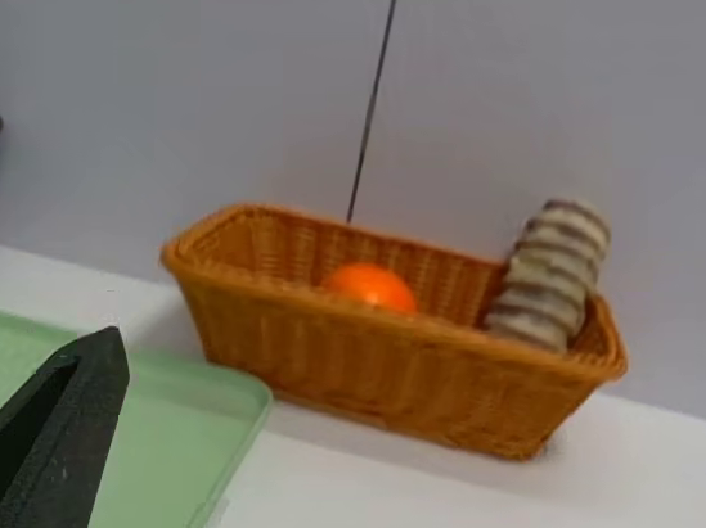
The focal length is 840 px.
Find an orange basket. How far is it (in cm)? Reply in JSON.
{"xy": [391, 369], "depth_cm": 51.2}
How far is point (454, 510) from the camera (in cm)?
46.8
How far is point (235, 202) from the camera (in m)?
0.67
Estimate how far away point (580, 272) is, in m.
0.59
